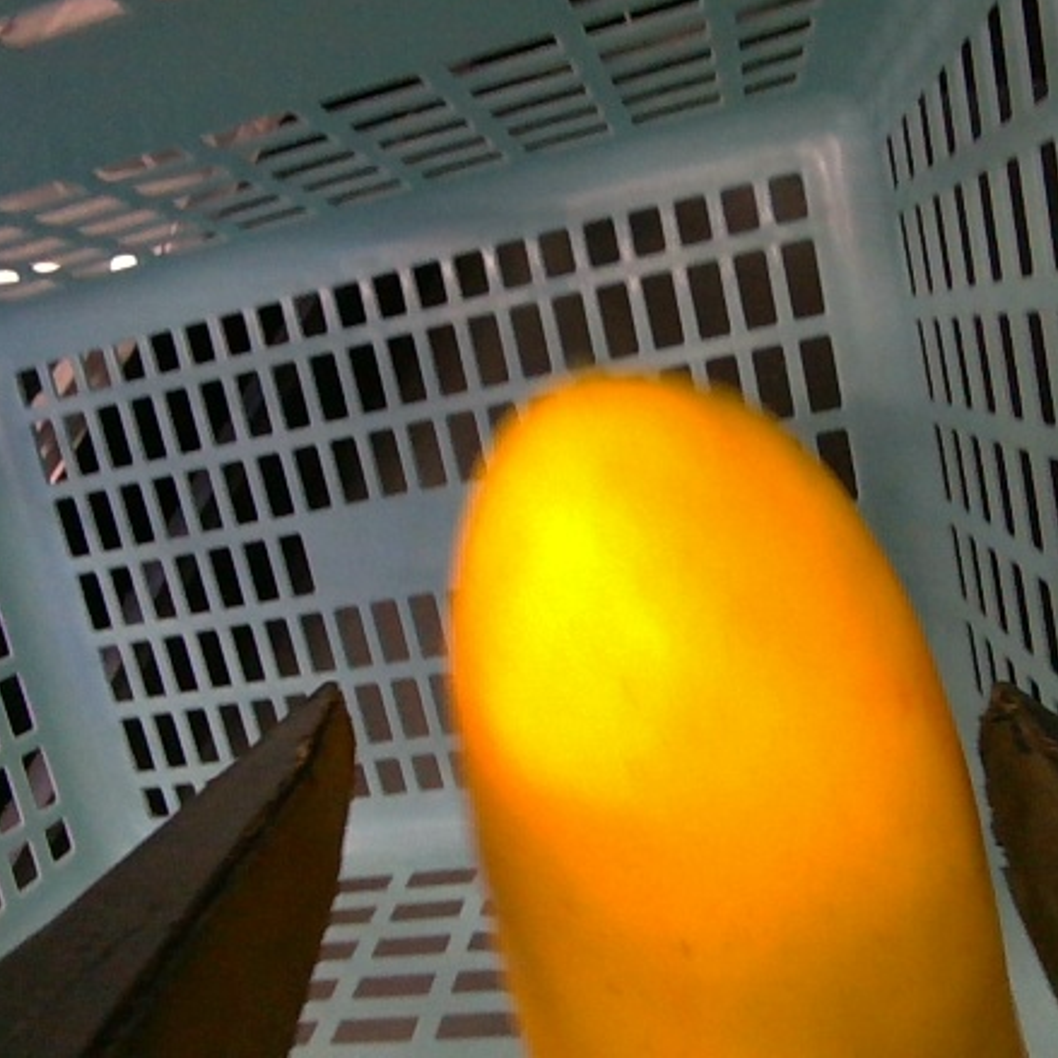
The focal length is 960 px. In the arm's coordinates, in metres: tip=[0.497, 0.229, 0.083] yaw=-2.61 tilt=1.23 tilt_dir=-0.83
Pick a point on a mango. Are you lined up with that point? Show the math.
Mango: at (702, 697)
Going straight down, the gripper lands at: (643, 706)
Offset right in the image: about 0.012 m
Offset up in the image: about -0.007 m
Image right, in the arm's axes = (cos(yaw), sin(yaw)) = (cos(-2.61), sin(-2.61)) = (-0.862, -0.507)
Image up, in the arm's axes = (-sin(yaw), cos(yaw)) = (0.507, -0.862)
Move = offset right * image right + offset up * image up = 0.012 * (-0.862, -0.507) + (-0.007) * (0.507, -0.862) = (-0.014, 0.000) m
Goal = tip + move = (0.497, 0.229) + (-0.014, 0.000) = (0.483, 0.229) m
Length of the move = sqrt((-0.014)^2 + 0.000^2) = 0.014 m
Lined up (within 0.02 m)? 0.014 < 0.02, so yes
